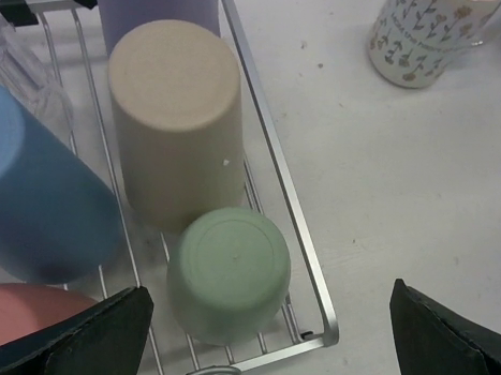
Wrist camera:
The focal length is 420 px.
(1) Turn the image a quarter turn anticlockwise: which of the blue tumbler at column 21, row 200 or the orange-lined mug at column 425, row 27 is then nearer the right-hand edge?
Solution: The blue tumbler.
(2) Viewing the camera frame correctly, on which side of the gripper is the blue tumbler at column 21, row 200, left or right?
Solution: Left.
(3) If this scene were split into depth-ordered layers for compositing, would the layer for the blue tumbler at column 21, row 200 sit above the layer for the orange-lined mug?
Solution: Yes.
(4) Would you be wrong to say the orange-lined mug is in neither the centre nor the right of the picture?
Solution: Yes.
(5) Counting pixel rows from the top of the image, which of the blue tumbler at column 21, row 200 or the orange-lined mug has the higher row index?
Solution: The blue tumbler.
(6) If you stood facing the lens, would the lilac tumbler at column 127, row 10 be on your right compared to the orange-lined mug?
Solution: Yes.
